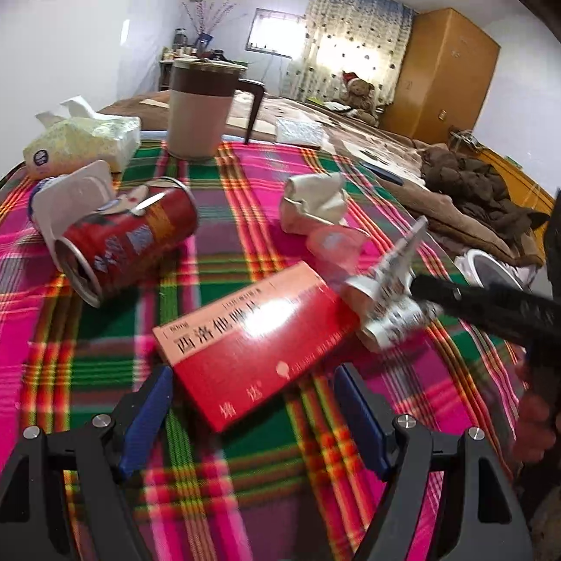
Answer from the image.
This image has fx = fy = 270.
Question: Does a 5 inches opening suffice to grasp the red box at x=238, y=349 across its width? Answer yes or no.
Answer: Yes

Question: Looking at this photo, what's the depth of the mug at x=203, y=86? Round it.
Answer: 9 inches

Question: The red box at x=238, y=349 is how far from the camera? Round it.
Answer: 5 inches

